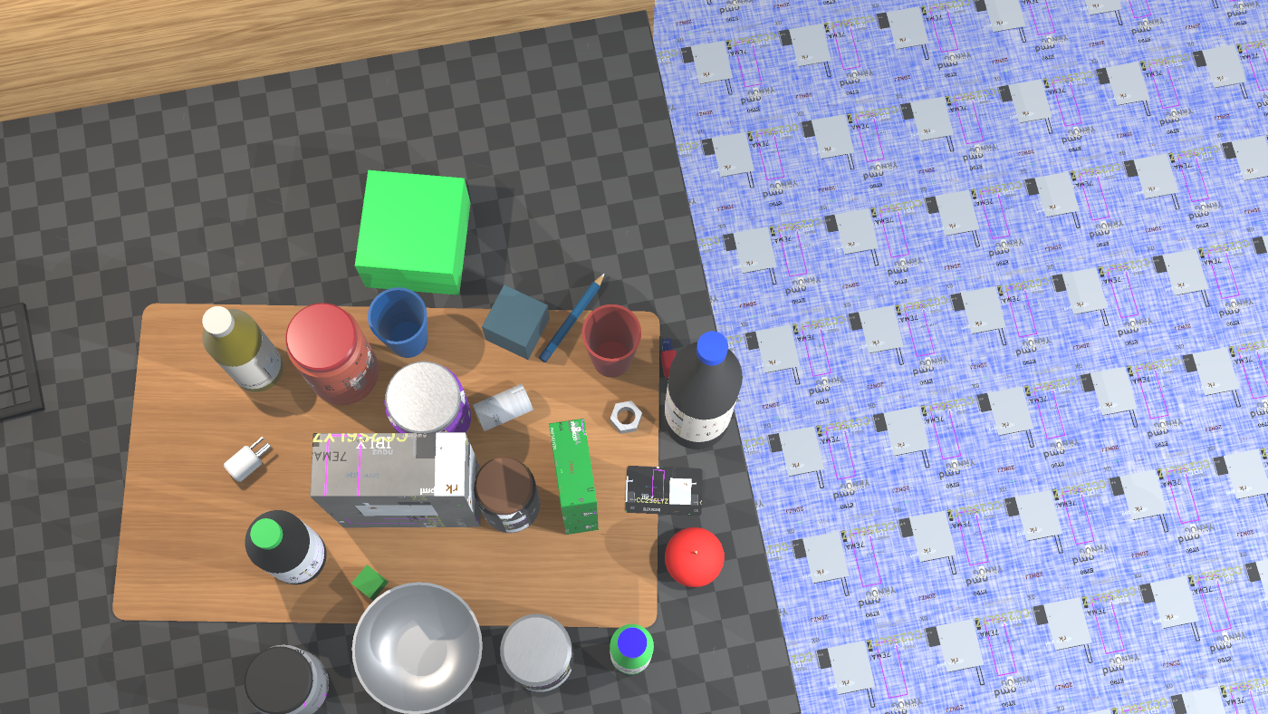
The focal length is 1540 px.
depth at the pencil at column 571, row 320	1.8 m.
depth offset pixel column 1120, row 222 relative to the box at column 574, row 476	1.0 m.
lens-to-pixel column 24, row 392 distance	1.7 m.
